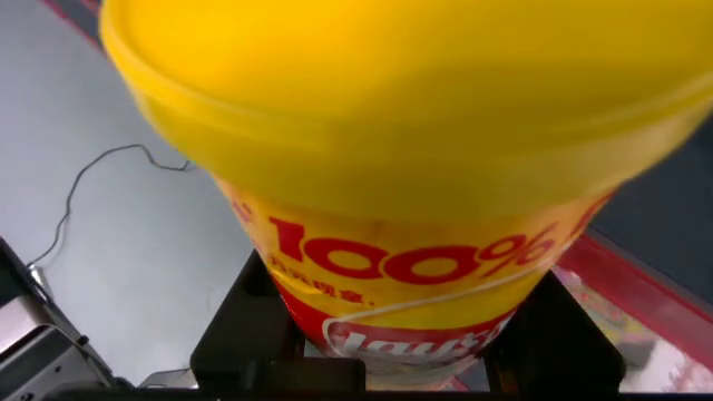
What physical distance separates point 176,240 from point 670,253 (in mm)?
1348

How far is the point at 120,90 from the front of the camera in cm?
162.5

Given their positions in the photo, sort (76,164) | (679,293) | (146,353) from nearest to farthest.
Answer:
(679,293), (146,353), (76,164)

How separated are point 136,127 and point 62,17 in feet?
2.981

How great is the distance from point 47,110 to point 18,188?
0.384m

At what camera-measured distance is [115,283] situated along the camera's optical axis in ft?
4.159

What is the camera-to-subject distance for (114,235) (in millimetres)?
1341

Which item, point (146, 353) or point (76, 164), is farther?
point (76, 164)

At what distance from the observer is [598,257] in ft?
0.912

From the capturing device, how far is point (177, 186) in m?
1.385

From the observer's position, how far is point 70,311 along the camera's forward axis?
125.5 cm

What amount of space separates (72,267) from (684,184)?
5.423ft

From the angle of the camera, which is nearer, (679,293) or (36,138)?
(679,293)

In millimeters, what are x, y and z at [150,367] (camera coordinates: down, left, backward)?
(524, 642, -1153)

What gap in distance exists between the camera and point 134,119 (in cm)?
154.9

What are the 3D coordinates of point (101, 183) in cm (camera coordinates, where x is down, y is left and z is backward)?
(-7.2, 99.7, -144.2)

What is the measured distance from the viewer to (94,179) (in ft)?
4.764

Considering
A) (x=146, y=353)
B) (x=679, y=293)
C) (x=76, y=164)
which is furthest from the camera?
(x=76, y=164)

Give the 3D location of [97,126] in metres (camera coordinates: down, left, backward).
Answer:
(-0.320, 1.096, -1.557)

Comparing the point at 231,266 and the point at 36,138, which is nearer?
the point at 231,266

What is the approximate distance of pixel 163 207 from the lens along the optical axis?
135.7 cm

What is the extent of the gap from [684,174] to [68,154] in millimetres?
1906

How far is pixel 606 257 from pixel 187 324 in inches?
47.99
